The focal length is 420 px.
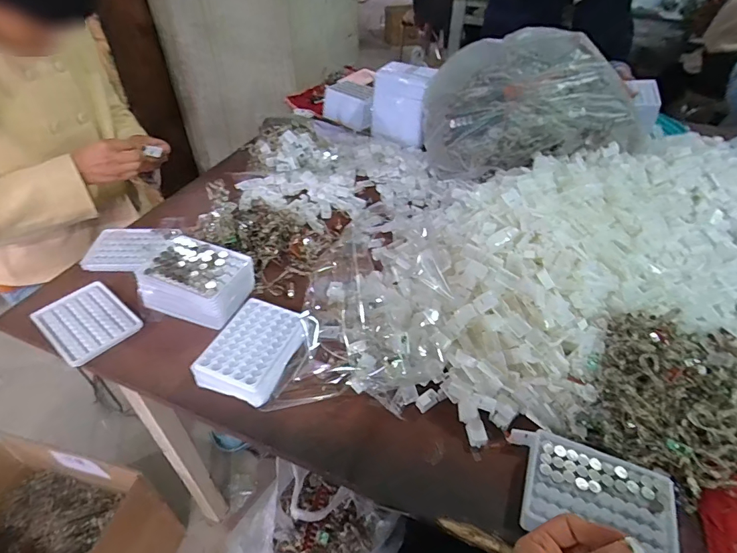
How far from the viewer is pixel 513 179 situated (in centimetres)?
60.9

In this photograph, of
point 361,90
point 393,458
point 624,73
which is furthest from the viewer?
point 624,73

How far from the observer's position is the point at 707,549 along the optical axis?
0.405m

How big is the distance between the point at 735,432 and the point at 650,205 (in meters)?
0.344

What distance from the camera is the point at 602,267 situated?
1.789 feet

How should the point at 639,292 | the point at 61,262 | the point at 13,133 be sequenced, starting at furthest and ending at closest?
1. the point at 61,262
2. the point at 13,133
3. the point at 639,292

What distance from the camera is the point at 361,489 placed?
44.9 cm

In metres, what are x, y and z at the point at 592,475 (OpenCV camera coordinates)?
(0.223, 0.198, 0.422)

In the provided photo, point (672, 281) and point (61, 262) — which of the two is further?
point (61, 262)

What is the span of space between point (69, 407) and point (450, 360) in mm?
1423

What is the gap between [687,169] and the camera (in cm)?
76.1

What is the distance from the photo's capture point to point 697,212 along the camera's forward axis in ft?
2.421

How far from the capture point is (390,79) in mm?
952

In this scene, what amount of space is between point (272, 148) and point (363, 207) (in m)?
0.253

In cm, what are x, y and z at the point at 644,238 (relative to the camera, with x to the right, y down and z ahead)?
(40.1, -5.5, 61.5)

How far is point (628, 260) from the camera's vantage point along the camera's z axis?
574 mm

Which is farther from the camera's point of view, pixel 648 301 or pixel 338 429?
pixel 648 301

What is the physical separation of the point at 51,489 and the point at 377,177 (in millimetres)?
1023

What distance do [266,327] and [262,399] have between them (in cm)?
9.5

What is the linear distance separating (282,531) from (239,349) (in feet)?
1.418

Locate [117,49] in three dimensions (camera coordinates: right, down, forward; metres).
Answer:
(-0.690, -0.623, 1.165)

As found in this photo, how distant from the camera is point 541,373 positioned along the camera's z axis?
0.497 m
